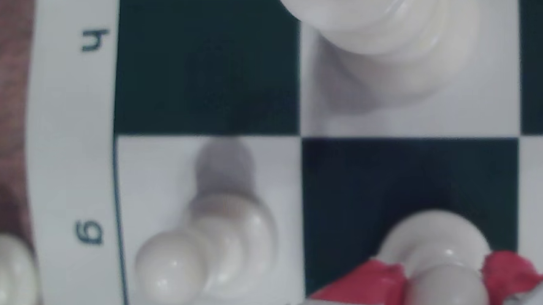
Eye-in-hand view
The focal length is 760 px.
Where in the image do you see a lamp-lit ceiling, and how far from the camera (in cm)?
This image doesn't seem to have a lamp-lit ceiling in it.
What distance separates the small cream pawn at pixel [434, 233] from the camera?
About 11.9 cm.
